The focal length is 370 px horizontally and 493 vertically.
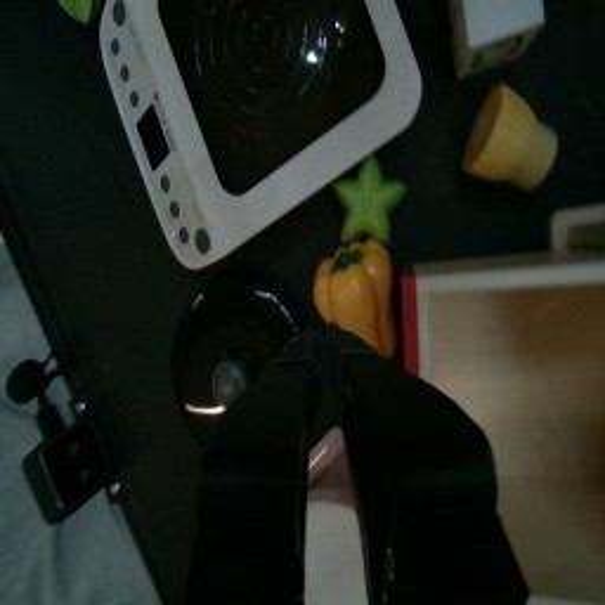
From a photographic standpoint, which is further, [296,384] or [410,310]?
[410,310]

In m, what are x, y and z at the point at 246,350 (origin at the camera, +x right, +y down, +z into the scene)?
(-0.042, 0.027, 0.269)

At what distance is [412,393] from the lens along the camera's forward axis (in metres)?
0.090

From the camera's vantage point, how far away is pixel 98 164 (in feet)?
0.971

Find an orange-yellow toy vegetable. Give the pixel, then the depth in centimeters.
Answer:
[355, 284], 22.2 centimeters

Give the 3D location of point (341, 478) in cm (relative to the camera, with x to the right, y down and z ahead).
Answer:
(2.7, 9.5, 26.5)

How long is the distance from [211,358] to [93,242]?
12.6 cm

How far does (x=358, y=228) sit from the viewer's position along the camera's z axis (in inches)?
9.51

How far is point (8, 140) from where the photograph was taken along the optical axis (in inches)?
12.36

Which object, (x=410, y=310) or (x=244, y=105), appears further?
(x=244, y=105)

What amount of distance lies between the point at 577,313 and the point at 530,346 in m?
0.030

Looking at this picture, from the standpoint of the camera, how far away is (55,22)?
29.7cm

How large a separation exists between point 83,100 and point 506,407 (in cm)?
35.7

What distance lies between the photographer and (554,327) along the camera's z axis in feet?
0.747

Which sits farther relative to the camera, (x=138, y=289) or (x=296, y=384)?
(x=138, y=289)

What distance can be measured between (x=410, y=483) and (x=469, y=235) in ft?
0.647

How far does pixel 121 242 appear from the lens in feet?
0.969

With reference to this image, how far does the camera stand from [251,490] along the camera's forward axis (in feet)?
0.231
